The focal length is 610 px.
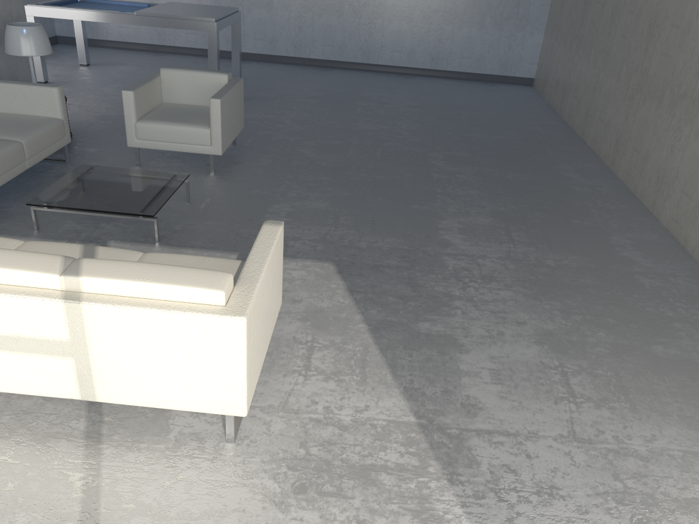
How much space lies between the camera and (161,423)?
2378 millimetres

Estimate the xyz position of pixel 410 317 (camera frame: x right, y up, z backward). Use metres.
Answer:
(0.32, -0.29, -3.18)

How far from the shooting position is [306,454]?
90.3 inches

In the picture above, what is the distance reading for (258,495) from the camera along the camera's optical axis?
6.93 ft

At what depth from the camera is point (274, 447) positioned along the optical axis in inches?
91.1

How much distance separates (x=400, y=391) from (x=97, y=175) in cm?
266

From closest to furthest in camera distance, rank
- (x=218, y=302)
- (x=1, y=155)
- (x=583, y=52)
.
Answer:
1. (x=218, y=302)
2. (x=1, y=155)
3. (x=583, y=52)

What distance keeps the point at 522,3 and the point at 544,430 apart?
24.3ft

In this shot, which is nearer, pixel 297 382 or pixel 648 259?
pixel 297 382

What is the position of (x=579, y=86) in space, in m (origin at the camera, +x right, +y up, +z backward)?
(2.58, 1.97, -6.79)

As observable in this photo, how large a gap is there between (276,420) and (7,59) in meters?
4.48

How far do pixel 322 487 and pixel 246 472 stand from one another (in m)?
0.28

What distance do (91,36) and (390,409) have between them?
8493mm

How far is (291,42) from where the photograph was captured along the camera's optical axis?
8.78 metres

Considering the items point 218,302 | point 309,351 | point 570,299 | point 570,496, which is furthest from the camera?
point 570,299

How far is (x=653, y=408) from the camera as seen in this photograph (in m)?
2.68

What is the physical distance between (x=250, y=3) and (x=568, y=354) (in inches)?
290

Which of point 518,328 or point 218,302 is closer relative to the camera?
point 218,302

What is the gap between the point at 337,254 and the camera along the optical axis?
147 inches

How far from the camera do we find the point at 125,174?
414 centimetres

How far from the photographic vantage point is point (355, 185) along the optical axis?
481 centimetres

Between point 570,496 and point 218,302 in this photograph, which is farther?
point 570,496

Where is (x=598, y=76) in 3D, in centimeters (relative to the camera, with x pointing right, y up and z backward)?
(256, 191, -621)
